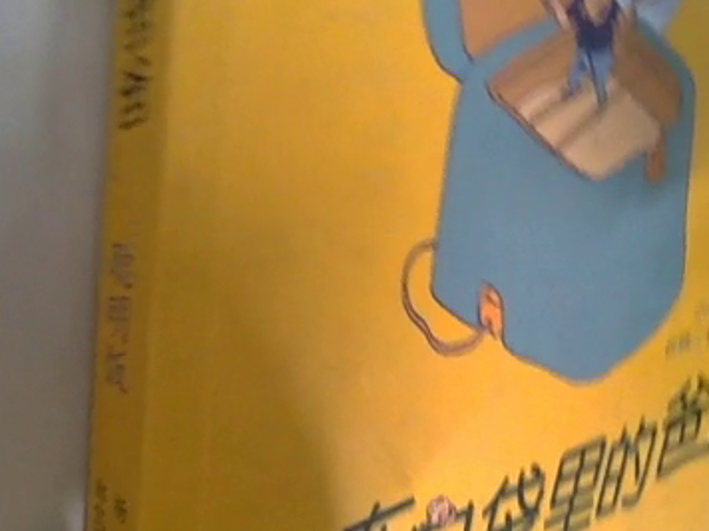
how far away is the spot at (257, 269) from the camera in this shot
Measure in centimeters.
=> The camera is 8.5 centimeters from the spot at (257, 269).
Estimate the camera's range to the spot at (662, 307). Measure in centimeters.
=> Approximately 14.2 centimeters.
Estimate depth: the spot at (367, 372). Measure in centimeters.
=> Its depth is about 9.7 centimeters.
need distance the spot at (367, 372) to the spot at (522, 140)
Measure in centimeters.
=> 4.0 centimeters or so.
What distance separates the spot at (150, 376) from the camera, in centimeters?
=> Approximately 7.7 centimeters.
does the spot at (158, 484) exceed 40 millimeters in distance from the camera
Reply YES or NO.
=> YES
